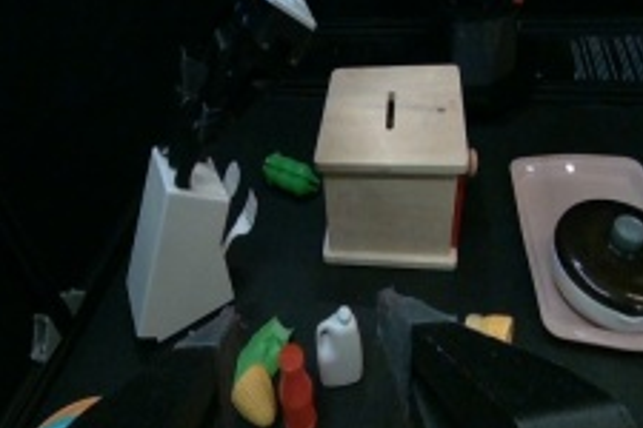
the white bottle depth estimate = 40.1 cm
gripper opening for the white bottle = 3.9 cm
the wooden box width (real) = 14.6 cm
